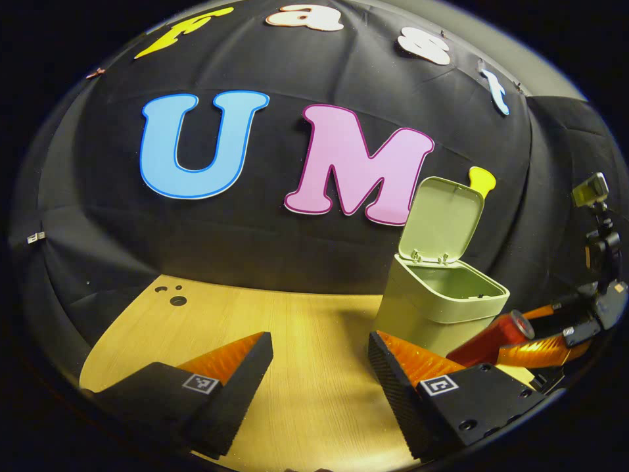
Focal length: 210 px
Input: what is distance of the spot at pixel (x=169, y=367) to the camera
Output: 0.064 metres
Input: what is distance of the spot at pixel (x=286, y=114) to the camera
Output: 0.376 metres
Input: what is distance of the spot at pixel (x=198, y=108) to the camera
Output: 0.316 metres
